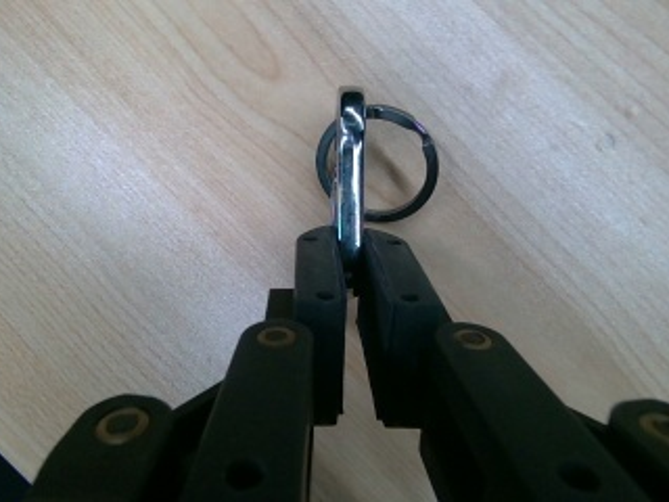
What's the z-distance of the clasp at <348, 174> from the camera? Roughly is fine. 0.09 m
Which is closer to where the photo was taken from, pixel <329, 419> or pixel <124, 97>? pixel <329, 419>
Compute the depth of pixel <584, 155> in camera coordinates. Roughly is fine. 0.12 m
